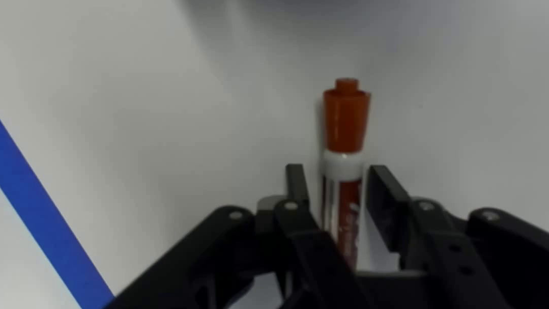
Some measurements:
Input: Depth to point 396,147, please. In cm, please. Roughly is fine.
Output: 17
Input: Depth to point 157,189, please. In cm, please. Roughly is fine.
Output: 19
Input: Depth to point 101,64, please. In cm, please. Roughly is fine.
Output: 17
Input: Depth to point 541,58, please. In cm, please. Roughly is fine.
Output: 15
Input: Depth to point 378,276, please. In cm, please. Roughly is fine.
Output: 10
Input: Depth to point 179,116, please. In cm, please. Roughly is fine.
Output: 18
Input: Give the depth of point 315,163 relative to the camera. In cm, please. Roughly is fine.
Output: 18
